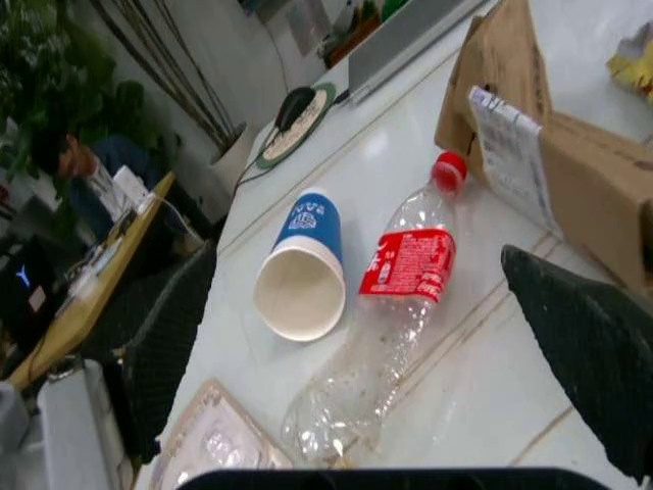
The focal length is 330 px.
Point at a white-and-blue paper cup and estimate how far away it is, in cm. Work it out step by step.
Pixel: (305, 270)
Edges: (261, 266), (342, 266)
Apparent size = 342 - 261 = 81 px
Real size ≈ 7.4 cm
Distance = focal length · real size / apparent size = 330 · 7.4 / 81 = 30.1 cm
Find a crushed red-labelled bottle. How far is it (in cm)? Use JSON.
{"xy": [393, 317], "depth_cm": 24.8}
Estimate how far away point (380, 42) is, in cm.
64.5
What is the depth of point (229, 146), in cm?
243.1
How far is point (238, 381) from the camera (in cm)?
36.9
